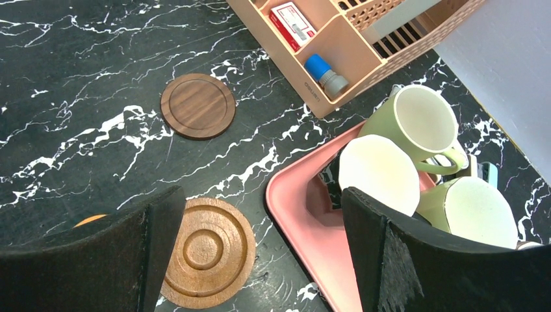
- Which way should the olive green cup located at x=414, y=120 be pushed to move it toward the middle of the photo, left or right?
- Left
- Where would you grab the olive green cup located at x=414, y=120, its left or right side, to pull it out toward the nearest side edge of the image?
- Right
